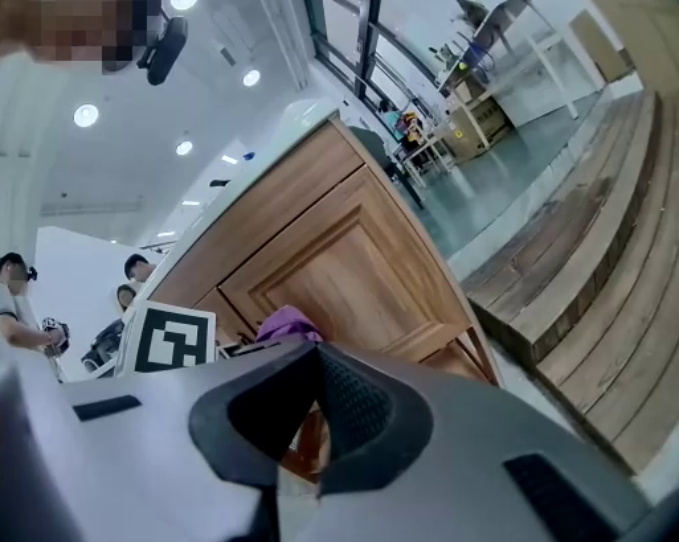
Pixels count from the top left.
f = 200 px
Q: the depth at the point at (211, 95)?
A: The point at (211, 95) sits about 3.40m away.
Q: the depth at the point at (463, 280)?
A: The depth is 0.65m.
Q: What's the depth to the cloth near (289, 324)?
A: It's 0.24m away.
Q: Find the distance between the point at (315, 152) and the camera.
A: Approximately 0.22m.
